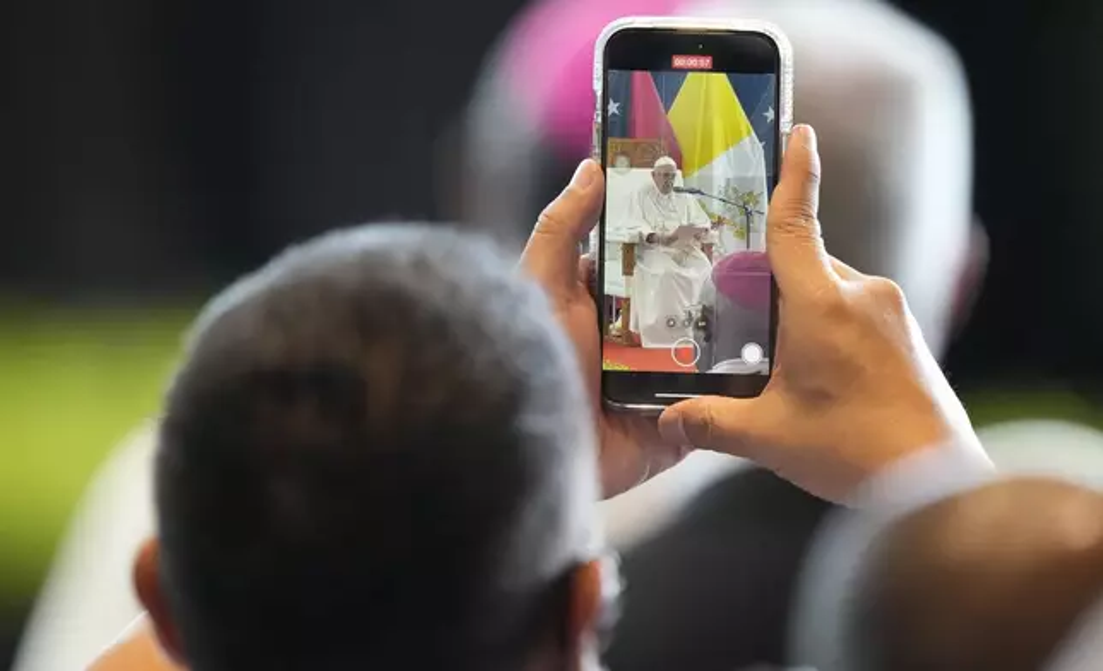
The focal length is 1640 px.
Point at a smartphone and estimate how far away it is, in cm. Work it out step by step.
Location: (687, 206)
Edge pixels: (677, 401), (694, 21)
Size in the image = √((694 - 677)² + (401 - 21)²) = 380 px
True size ≈ 15.0 cm
Distance = focal length · true size / size in the image = 1640 · 15.0 / 380 = 64.7 cm
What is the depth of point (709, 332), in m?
0.650
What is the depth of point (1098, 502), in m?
0.492
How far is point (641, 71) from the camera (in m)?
0.644
